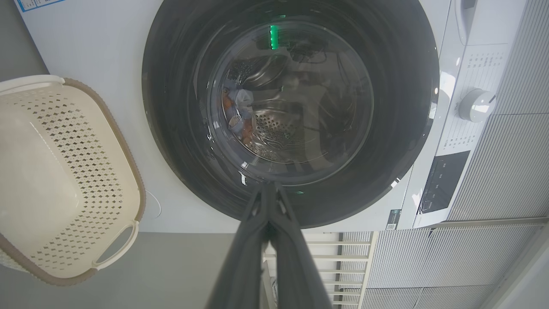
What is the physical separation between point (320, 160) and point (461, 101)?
0.816ft

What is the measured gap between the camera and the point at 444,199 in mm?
420

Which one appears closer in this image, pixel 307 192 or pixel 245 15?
pixel 245 15

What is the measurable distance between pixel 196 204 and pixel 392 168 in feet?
1.339

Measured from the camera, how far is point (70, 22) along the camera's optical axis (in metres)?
0.317

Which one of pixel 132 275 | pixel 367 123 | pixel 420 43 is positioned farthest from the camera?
pixel 132 275

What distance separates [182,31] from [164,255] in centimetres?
67.9

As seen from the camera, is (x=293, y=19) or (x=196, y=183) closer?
(x=293, y=19)

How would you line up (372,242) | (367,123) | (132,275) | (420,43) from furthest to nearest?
(372,242)
(132,275)
(367,123)
(420,43)

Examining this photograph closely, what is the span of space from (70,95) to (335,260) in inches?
62.31

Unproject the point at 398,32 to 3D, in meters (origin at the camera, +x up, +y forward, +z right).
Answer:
(0.154, 0.267, 0.162)

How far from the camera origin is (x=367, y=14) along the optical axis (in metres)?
0.265

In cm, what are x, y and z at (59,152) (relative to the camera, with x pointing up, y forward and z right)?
(-0.3, 38.6, -41.5)

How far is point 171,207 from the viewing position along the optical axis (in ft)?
1.605

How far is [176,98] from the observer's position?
330 mm

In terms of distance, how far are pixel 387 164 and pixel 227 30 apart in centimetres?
33.2

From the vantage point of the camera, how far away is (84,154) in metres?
0.395

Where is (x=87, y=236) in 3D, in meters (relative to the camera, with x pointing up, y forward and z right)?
(-0.159, 0.370, -0.344)

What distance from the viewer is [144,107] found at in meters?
0.336

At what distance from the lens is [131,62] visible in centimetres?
33.6

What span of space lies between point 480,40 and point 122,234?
26.36 inches

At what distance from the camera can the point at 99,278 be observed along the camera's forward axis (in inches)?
17.56

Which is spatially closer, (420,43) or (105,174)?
(420,43)
